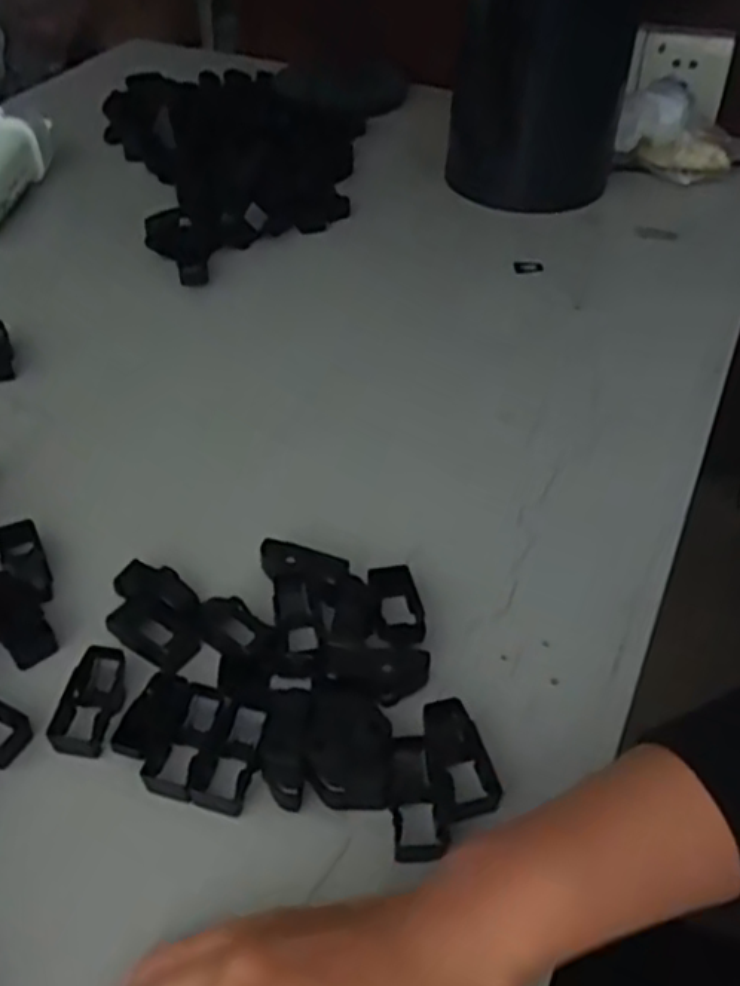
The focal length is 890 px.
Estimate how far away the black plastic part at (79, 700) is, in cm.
41.4
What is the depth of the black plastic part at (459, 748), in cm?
39.1
